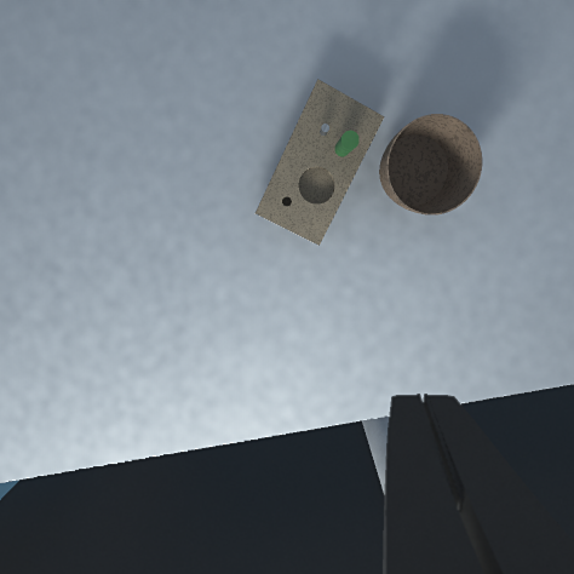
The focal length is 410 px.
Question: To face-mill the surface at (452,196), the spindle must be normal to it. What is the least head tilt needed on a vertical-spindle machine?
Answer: 85 degrees.

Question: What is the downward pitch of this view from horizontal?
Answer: 78 degrees.

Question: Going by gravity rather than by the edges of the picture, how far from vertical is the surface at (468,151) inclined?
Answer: 4 degrees.

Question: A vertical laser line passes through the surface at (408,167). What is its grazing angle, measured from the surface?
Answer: 90 degrees.

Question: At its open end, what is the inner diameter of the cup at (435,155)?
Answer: 3.3 inches.

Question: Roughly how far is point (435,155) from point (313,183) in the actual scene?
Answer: 5.2 inches.

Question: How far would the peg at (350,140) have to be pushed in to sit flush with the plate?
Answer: 2.3 inches.

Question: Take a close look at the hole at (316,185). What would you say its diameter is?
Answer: 1.4 inches.

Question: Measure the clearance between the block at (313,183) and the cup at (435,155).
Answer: 0.6 inches.

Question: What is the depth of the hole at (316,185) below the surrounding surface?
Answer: 0.6 inches.

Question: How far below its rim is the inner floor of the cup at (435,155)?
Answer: 2.5 inches.

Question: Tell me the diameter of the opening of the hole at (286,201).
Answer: 0.4 inches.

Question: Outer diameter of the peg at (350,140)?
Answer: 0.6 inches.

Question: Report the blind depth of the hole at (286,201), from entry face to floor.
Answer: 0.7 inches.

